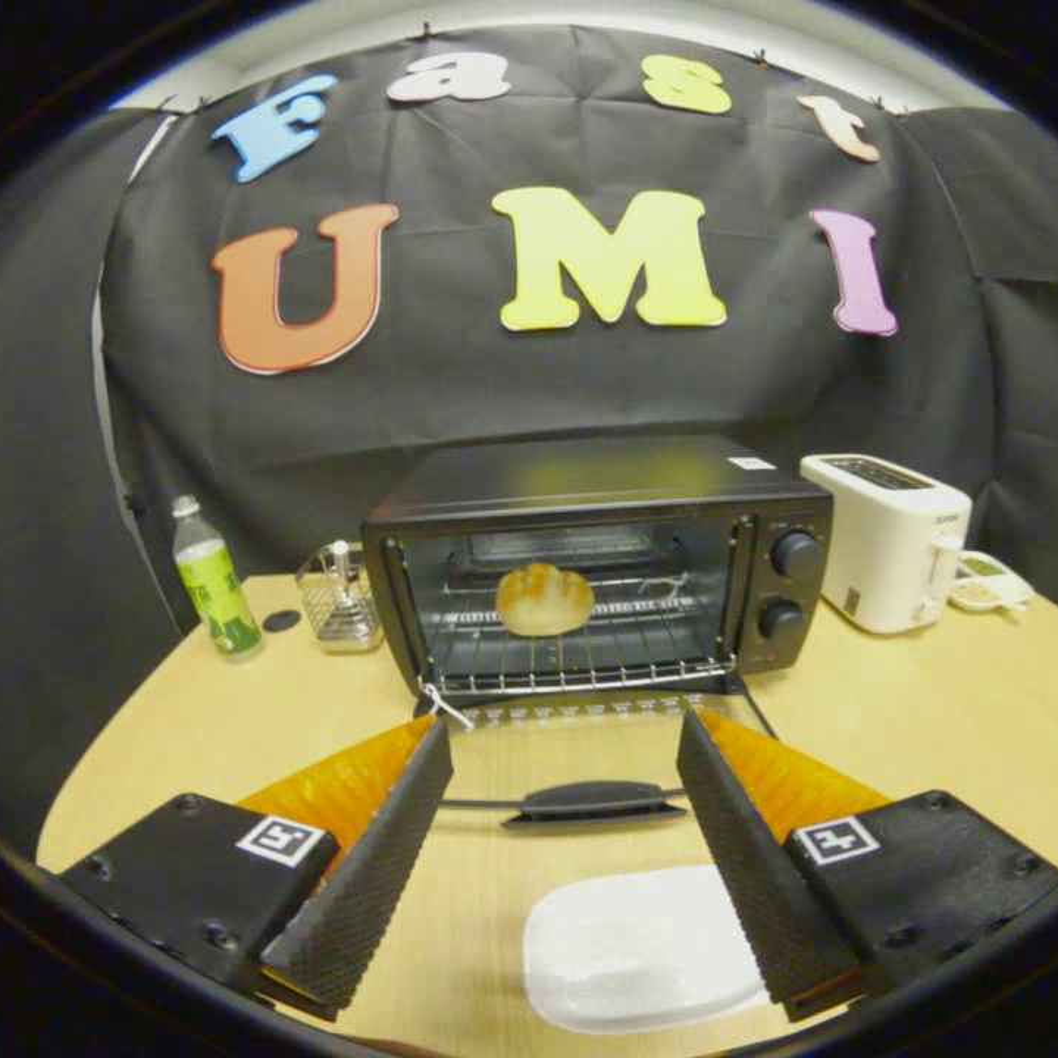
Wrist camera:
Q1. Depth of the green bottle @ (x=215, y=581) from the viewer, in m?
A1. Measured from the camera, the green bottle @ (x=215, y=581) is 0.363 m away.

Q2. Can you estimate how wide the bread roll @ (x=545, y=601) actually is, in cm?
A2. To fit around the bread roll @ (x=545, y=601), the fingers should spread 7.4 cm.

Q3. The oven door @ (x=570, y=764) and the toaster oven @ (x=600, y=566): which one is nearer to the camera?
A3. Weighing the oven door @ (x=570, y=764) against the toaster oven @ (x=600, y=566) for camera distance, the nearer is the oven door.

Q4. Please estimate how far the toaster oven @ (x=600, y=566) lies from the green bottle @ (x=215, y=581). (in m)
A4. A string stretched from the toaster oven @ (x=600, y=566) to the green bottle @ (x=215, y=581) would measure 0.400 m.

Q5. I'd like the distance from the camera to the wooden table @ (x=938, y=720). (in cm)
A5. From the viewpoint of this photo, the wooden table @ (x=938, y=720) is 26.9 cm away.

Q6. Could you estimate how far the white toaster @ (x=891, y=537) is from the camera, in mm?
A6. The distance between the lens and the white toaster @ (x=891, y=537) is 357 mm.

